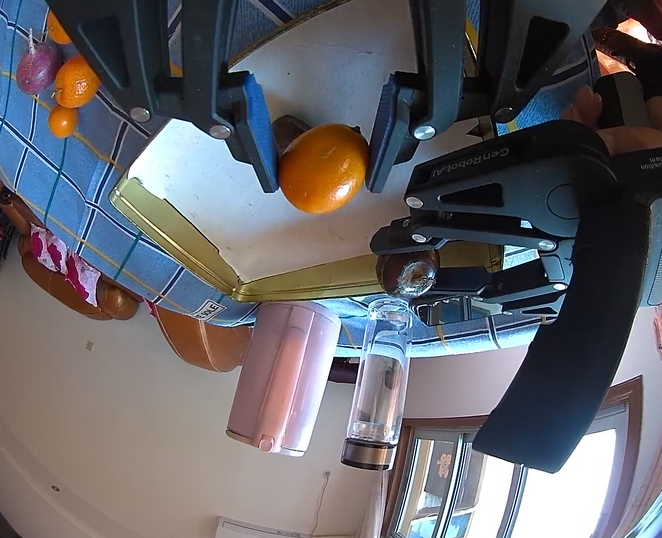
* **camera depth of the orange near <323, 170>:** 10.0 centimetres
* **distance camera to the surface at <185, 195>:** 23.4 centimetres
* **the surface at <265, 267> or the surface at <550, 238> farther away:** the surface at <265, 267>
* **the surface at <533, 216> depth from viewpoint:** 7.7 centimetres
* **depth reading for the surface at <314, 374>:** 36.9 centimetres
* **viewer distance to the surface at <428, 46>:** 4.3 centimetres
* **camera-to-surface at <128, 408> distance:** 174.2 centimetres
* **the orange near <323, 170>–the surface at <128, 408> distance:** 277.5 centimetres
